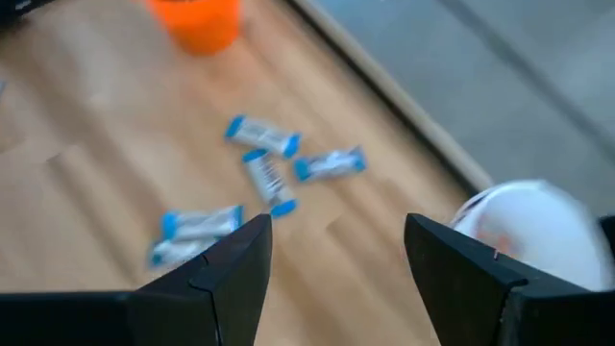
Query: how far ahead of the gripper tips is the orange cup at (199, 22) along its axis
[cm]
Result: 34
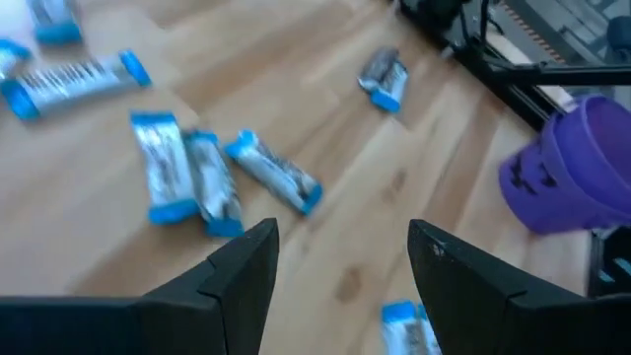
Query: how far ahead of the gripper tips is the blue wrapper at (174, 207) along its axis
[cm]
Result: 11
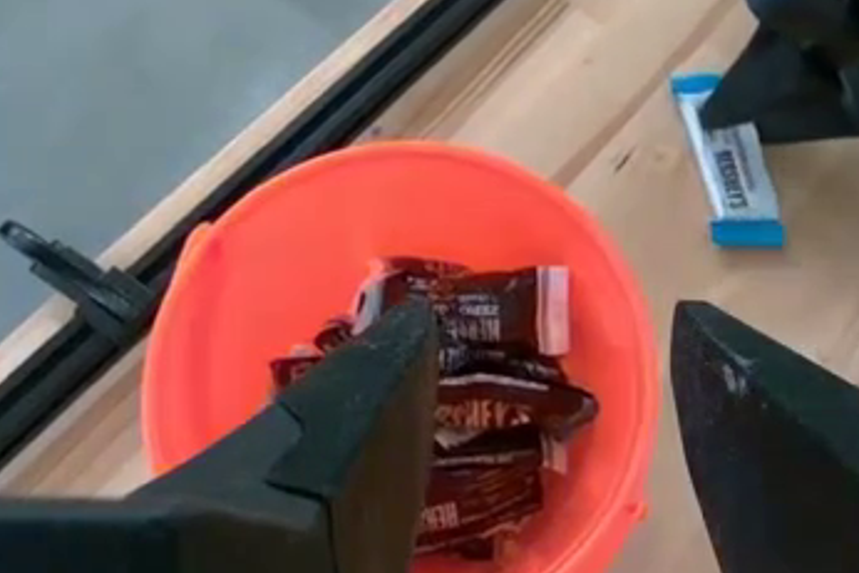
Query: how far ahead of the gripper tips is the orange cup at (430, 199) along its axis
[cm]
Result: 16
